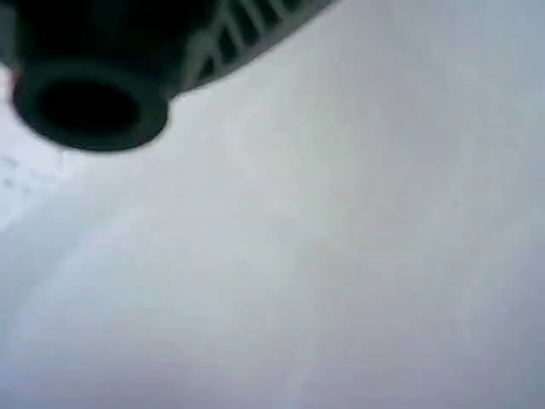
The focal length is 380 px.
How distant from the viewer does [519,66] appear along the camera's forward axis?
0.586 ft

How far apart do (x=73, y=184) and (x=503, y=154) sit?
0.223 m

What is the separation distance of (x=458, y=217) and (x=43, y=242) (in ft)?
0.757

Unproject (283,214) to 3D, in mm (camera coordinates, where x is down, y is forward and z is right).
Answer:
(5, 208, 1)

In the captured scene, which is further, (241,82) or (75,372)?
(75,372)

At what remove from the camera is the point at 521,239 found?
0.211 m

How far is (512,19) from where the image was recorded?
17.1cm

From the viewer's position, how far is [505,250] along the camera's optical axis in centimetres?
21.4

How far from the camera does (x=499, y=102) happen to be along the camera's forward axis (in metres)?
0.185

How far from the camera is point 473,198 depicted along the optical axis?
0.203 meters

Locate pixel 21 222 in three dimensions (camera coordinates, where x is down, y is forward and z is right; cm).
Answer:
(1.0, 21.4, -14.5)

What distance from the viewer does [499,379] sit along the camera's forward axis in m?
0.247

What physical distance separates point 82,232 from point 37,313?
0.221ft

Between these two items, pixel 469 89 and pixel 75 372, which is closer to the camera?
pixel 469 89

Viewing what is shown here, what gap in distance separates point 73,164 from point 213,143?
0.244 ft

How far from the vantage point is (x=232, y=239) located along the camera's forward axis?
215 millimetres

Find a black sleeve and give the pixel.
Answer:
[89,106]
